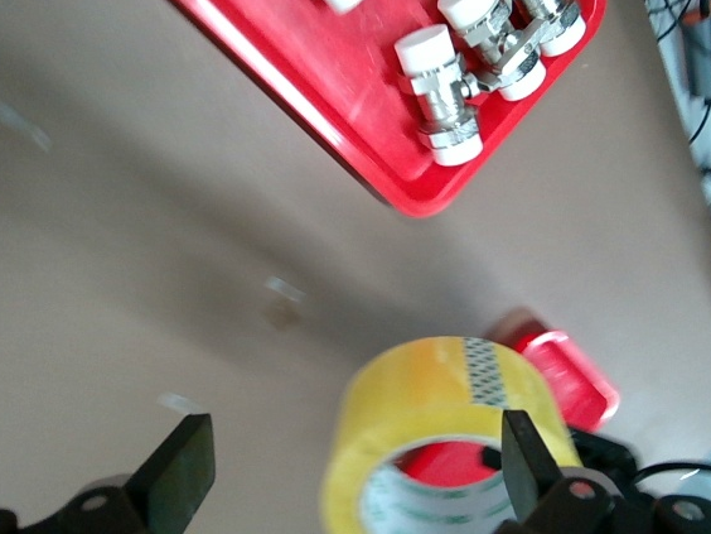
[request] Does the tape seen at (433, 389) lie left or right of the jaws?
Options: right | left
[reply] right
[request] In gripper-forward terms, how far away is the red tray seen at (327, 66) from the tips?
Options: 103 mm | 211 mm
[reply] 211 mm
[request] What translation, sideways and vertical only, points the jaws at the red tray seen at (327, 66)?
Options: 37 mm left / 170 mm up | 37 mm right / 170 mm up | 37 mm left / 170 mm down | 37 mm right / 170 mm down
[reply] 37 mm left / 170 mm up
[request] Tell me how much farther the gripper must advance to line up with the tape seen at (433, 389).
Options: 49 mm | 179 mm | 94 mm | 342 mm
[reply] 49 mm
